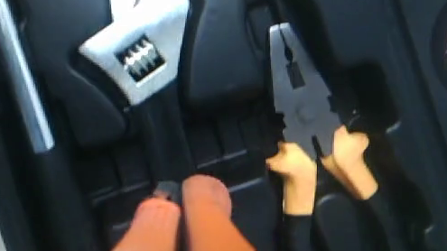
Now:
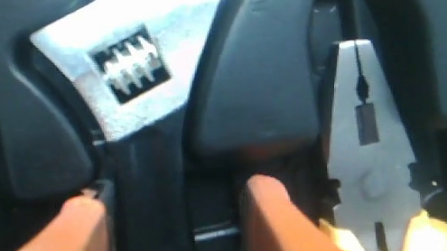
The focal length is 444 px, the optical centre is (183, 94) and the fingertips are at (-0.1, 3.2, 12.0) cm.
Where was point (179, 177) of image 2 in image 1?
[179, 124]
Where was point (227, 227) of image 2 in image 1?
[218, 156]
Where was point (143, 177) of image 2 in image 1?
[157, 126]
